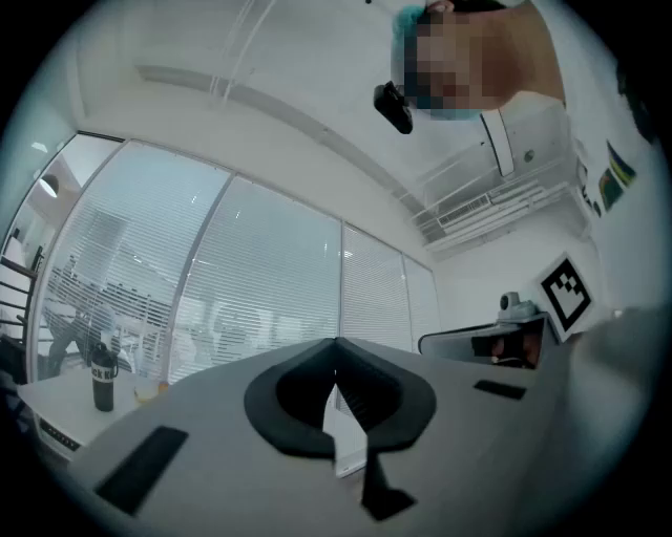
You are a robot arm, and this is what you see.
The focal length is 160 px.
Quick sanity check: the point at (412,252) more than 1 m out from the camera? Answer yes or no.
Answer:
yes
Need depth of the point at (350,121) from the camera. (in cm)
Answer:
~159 cm
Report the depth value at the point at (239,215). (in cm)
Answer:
~101 cm
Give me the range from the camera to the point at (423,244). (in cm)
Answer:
~294 cm
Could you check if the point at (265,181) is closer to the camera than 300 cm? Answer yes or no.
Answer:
yes
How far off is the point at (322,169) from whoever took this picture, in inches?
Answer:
~68 in
